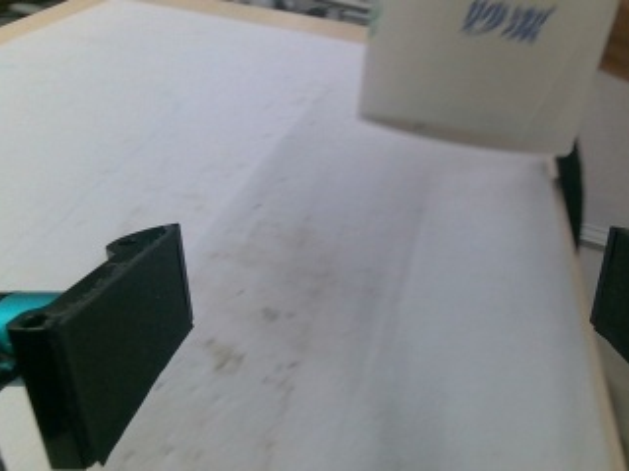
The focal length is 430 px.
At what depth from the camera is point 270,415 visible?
183 millimetres

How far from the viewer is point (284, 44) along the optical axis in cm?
47.0

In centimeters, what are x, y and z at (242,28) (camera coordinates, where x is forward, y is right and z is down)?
(49.5, -8.1, -23.7)

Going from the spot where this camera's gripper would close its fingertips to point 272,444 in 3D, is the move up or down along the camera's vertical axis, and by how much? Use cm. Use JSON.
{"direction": "down", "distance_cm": 7.7}

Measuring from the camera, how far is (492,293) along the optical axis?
233mm

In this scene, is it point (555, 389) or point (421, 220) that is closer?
point (555, 389)

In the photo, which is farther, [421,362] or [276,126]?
[276,126]

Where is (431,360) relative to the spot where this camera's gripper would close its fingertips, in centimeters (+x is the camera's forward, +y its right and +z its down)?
(9.1, 3.7, 5.3)

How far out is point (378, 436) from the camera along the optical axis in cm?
17.7

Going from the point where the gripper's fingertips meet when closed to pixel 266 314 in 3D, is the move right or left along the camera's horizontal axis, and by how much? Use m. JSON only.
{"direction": "left", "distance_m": 0.043}

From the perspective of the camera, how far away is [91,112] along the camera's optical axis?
0.345 meters

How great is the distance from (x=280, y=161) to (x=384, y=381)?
0.178 m

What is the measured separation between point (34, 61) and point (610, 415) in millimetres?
501

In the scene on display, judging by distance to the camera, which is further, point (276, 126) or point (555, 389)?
point (276, 126)

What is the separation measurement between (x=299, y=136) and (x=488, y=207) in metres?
0.154

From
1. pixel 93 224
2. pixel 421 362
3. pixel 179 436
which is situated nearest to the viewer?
pixel 179 436

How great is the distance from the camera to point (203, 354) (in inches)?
7.93

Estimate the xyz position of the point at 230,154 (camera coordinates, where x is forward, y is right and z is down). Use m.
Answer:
(0.317, -0.060, -0.059)

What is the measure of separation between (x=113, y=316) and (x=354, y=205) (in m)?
0.225

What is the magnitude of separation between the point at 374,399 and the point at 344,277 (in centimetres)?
7.1

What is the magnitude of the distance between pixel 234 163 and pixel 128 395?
0.250m

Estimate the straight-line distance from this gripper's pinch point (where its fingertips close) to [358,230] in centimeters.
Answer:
15.3

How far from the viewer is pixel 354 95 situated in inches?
15.55

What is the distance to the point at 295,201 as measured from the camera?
0.926ft

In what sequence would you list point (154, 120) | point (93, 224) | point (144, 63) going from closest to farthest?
point (93, 224), point (154, 120), point (144, 63)

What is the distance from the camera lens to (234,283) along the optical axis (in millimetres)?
232

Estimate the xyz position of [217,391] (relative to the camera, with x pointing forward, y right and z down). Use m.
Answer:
(0.189, -0.042, 0.068)
